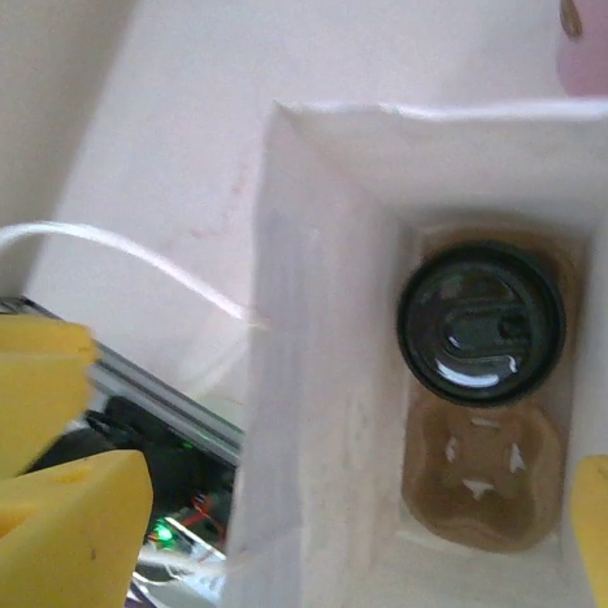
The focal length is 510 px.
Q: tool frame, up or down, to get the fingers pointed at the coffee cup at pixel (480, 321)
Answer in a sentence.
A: To aim directly at the coffee cup at pixel (480, 321), the end effector must shift, in its own frame, down.
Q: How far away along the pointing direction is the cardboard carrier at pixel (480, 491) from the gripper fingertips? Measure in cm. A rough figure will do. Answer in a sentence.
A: Ignoring sideways offset, the cardboard carrier at pixel (480, 491) is ahead of the fingertips along the approach axis by 20 centimetres.
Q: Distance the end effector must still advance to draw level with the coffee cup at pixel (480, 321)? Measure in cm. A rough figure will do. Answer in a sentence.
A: In the gripper's forward direction, the gap from the tips to the coffee cup at pixel (480, 321) measures 16 centimetres.
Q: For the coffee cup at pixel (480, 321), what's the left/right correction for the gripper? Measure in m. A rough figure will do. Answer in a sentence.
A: Seen from the wrist camera, the coffee cup at pixel (480, 321) is offset from the fingertips by 0.06 metres right.
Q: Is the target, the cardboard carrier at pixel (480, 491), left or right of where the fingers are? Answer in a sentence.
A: Relative to the gripper, the cardboard carrier at pixel (480, 491) is on the right.
